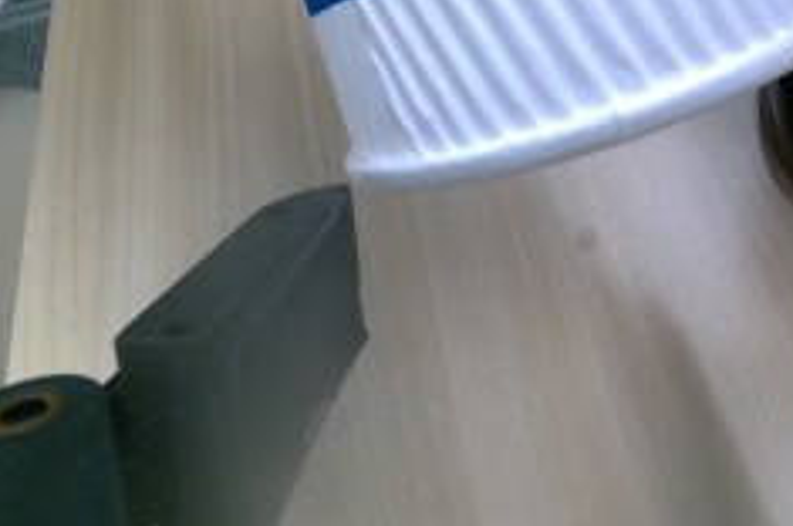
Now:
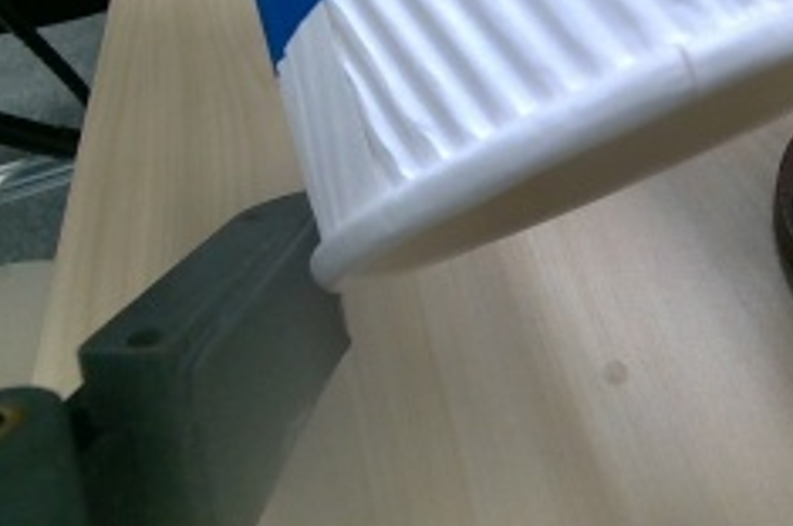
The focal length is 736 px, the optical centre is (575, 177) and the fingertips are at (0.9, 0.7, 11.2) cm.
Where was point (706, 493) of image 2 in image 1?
[665, 355]
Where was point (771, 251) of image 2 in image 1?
[751, 125]
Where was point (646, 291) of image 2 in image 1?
[623, 161]
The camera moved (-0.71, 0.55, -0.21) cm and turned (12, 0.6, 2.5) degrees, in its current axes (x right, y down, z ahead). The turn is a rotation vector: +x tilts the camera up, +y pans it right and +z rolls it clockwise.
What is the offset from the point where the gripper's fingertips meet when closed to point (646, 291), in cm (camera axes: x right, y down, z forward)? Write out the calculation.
Match in image 1: (623, 161)
Lens distortion: small
Without the rotation = (623, 161) rotated by (-12, -0.6, -2.5) degrees = (619, 315)
Disparity in x = 619 - 646 = -27 px
Pixels from centre = 619 - 575 = 44 px
Depth = (focal length · move right - pixels from centre · move ahead) / disparity = (736 · (-0.71) - 44 · (-0.21)) / (-27) = (-522.56 - (-9.24)) / (-27) = -513.32 / (-27) = 19.0 cm
Right of the camera = (x - centre x) · depth / focal length = (646 - 575) · 19.0 / 736 = 1.8 cm
Down from the camera = (y - centre y) · depth / focal length = (291 - 177) · 19.0 / 736 = 2.9 cm
From the fingertips = (right, down, depth) - fingertips = (1.8, 2.9, 19.0) - (0.9, 0.7, 11.2) = (0.9, 2.2, 7.8) cm
Between the fingers? no
